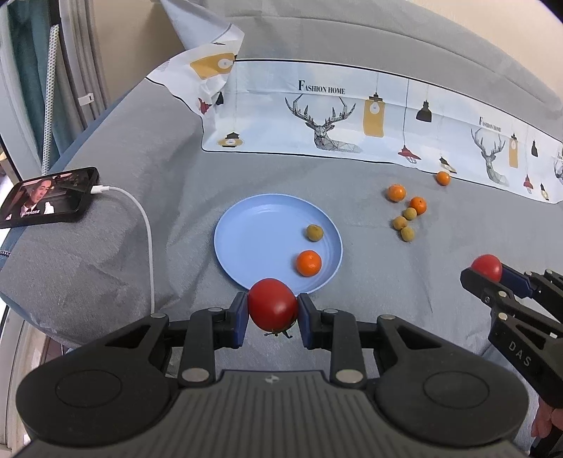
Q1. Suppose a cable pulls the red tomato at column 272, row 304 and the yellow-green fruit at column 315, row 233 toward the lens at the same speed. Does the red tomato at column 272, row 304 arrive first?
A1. yes

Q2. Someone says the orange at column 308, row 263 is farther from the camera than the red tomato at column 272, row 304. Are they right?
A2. yes

